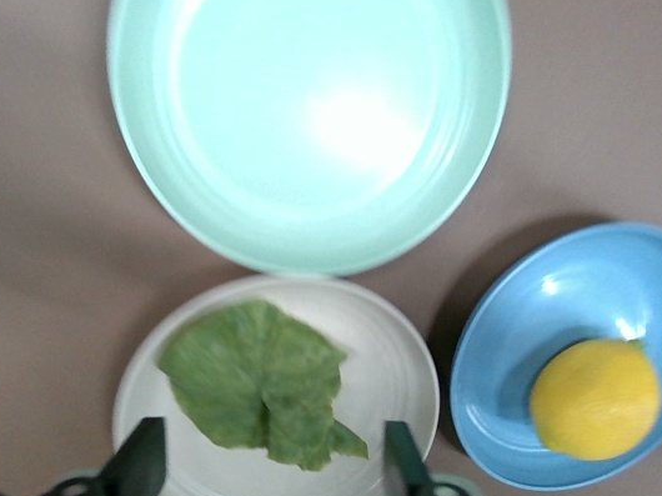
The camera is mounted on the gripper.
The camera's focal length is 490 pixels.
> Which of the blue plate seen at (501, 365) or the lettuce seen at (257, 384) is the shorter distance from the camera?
lettuce
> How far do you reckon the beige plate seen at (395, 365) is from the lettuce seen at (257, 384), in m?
0.088
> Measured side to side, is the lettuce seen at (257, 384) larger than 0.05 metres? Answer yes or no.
Yes
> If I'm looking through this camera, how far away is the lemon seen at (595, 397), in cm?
29.4
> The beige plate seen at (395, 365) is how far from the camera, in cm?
30.8
